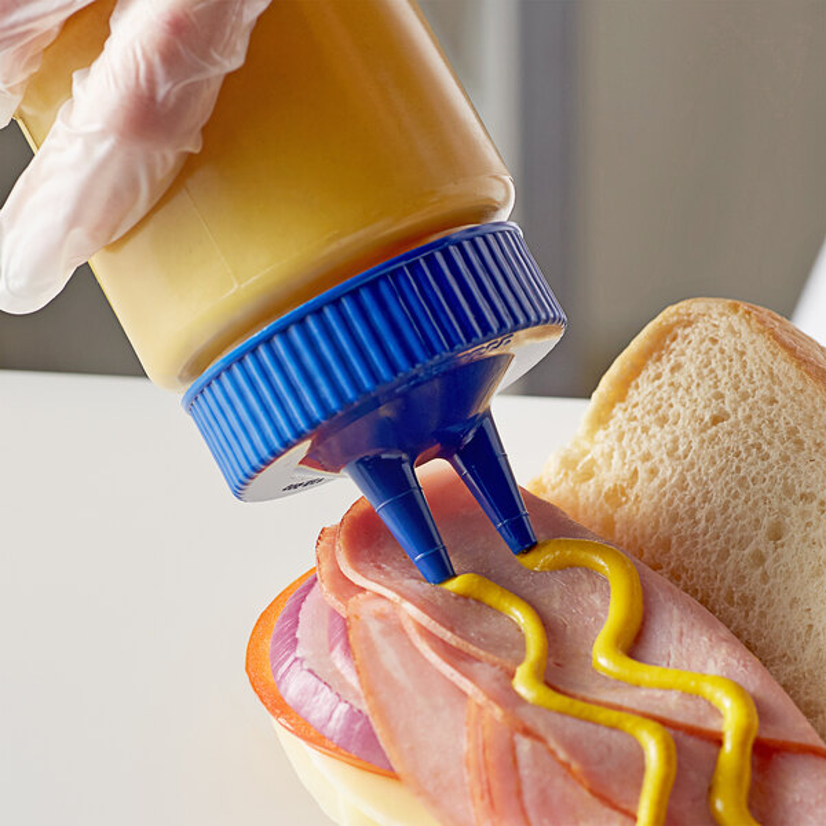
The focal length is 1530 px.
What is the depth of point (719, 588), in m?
0.311
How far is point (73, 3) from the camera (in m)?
0.253
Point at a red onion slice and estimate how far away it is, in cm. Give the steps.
Pixel: (310, 682)
Edges: (284, 606), (379, 767)
Apparent size = √((379 - 284)² + (767 - 606)²) = 187 px
Physical size ≈ 3.5 cm
Depth = focal length · physical size / apparent size = 1530 · 3.5 / 187 = 28.6 cm
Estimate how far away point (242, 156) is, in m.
0.253
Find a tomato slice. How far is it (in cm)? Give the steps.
Pixel: (271, 690)
Edges: (258, 621), (373, 772)
Apparent size = √((373 - 258)² + (772 - 621)²) = 190 px
Physical size ≈ 3.7 cm
Depth = focal length · physical size / apparent size = 1530 · 3.7 / 190 = 29.8 cm
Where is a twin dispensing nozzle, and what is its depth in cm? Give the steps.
Pixel: (388, 386)
Edges: (223, 471), (556, 303)
Apparent size = √((556 - 223)² + (471 - 303)²) = 373 px
Physical size ≈ 6.4 cm
Depth = focal length · physical size / apparent size = 1530 · 6.4 / 373 = 26.3 cm
